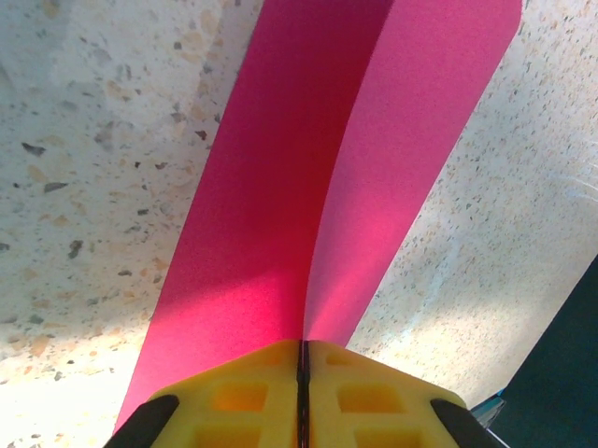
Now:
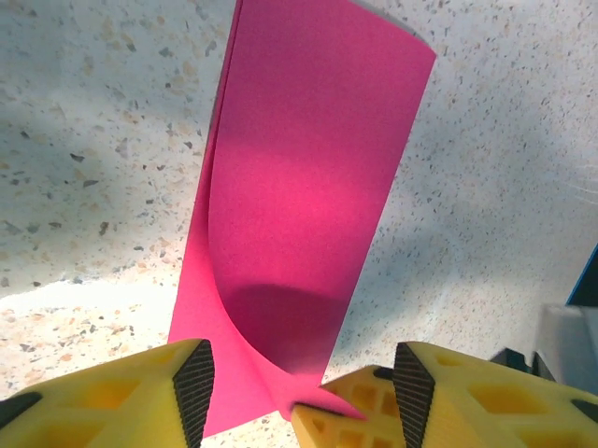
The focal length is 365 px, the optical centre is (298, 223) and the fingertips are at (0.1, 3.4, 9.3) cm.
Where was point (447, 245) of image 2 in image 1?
[475, 253]
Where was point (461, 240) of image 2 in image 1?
[488, 248]
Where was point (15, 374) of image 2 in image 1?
out of view
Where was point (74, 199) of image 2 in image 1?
[29, 209]
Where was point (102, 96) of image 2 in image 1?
[74, 55]
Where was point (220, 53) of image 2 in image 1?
[255, 4]
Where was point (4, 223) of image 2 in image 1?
out of view
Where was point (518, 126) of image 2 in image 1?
[568, 124]
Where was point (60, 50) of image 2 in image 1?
out of view
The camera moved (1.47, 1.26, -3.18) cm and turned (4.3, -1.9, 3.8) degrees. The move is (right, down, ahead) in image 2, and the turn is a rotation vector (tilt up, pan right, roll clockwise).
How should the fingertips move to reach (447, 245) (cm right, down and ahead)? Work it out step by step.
Match in image 1: (475, 253)
Lens distortion: small
Without the rotation = (475, 253) rotated by (-4.3, 1.9, -3.8) degrees = (494, 269)
Shift in x = 494 - 447 = 47 px
Pixels from centre = 494 - 298 = 196 px
Depth = (focal length * move right - pixels from centre * move ahead) / shift = (365 * 1.47 - 196 * (-3.18)) / 47 = (536.55 - (-623.28)) / 47 = 1159.83 / 47 = 24.7 cm
Right of the camera = (x - centre x) * depth / focal length = (447 - 298) * 24.7 / 365 = 10.1 cm
Down from the camera = (y - centre y) * depth / focal length = (245 - 223) * 24.7 / 365 = 1.5 cm
Offset = (right, down, depth) - fingertips = (10.1, 1.5, 24.7) - (0.1, 3.4, 9.3) = (10.0, -1.9, 15.4) cm
Between the fingers? no
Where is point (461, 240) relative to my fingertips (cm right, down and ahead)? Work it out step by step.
Match in image 1: (488, 248)
Lens distortion: small
Without the rotation = (488, 248) rotated by (-4.3, 1.9, -3.8) degrees = (507, 263)
Shift in x = 507 - 461 = 46 px
Pixels from centre = 507 - 298 = 209 px
Depth = (focal length * move right - pixels from centre * move ahead) / shift = (365 * 1.47 - 209 * (-3.18)) / 46 = (536.55 - (-664.62)) / 46 = 1201.17 / 46 = 26.1 cm
Right of the camera = (x - centre x) * depth / focal length = (461 - 298) * 26.1 / 365 = 11.7 cm
Down from the camera = (y - centre y) * depth / focal length = (240 - 223) * 26.1 / 365 = 1.2 cm
Offset = (right, down, depth) - fingertips = (11.7, 1.2, 26.1) - (0.1, 3.4, 9.3) = (11.6, -2.2, 16.8) cm
Between the fingers? no
